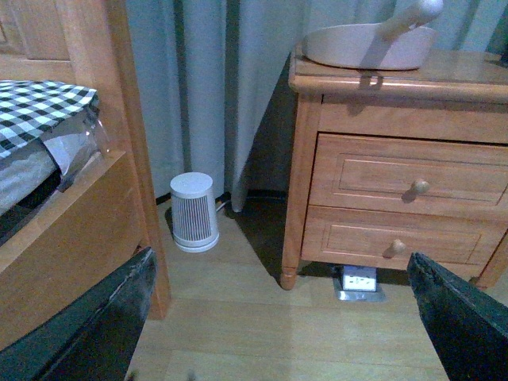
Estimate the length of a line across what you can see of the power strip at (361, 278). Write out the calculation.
Real size: about 8.3 cm
Endpoints: (342, 277), (376, 279)
Apparent size = sqrt((376 - 342)^2 + (279 - 277)^2) = 34 px
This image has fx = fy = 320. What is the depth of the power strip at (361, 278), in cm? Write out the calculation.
Depth = focal length * real size / apparent size = 320 * 8.3 / 34 = 78.1 cm
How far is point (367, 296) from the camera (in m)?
0.759
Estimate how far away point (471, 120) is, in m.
0.491
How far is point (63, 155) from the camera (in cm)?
37.1
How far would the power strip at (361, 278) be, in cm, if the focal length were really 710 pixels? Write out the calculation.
Depth = focal length * real size / apparent size = 710 * 8.3 / 34 = 173.3 cm
